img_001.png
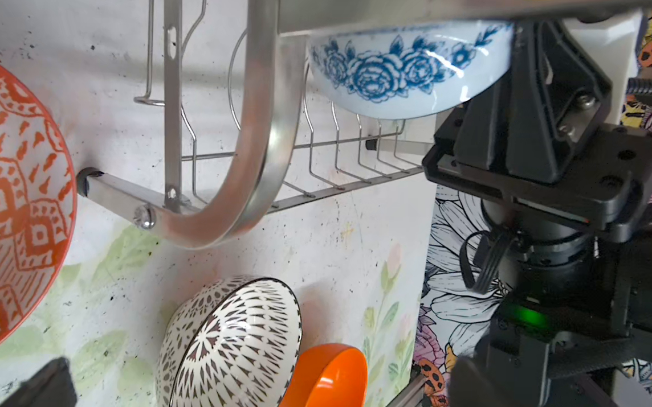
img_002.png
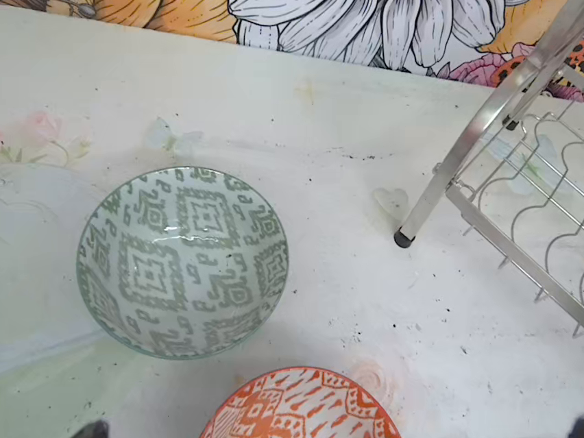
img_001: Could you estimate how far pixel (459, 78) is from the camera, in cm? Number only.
17.9
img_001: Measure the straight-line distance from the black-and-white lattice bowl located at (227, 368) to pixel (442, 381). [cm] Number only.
56.6
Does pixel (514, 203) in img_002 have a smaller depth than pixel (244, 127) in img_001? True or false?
false
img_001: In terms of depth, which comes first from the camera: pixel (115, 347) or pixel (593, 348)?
pixel (115, 347)
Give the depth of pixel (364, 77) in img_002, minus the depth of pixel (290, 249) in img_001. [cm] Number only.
12.6
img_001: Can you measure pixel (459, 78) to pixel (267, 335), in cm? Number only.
21.8
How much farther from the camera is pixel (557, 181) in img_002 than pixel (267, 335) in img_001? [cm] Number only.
17.5
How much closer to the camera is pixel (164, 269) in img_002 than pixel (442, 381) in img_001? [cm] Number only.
43.5
